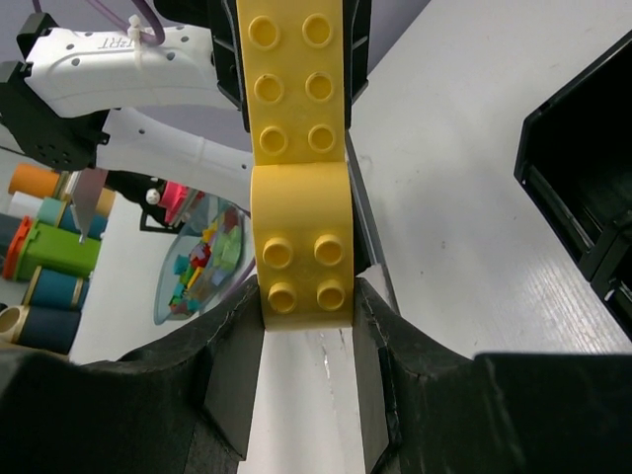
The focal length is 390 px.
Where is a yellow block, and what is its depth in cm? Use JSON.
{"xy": [298, 248], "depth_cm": 12.2}
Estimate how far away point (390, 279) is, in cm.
48.4
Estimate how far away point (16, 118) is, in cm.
35.4
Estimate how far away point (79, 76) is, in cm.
33.1
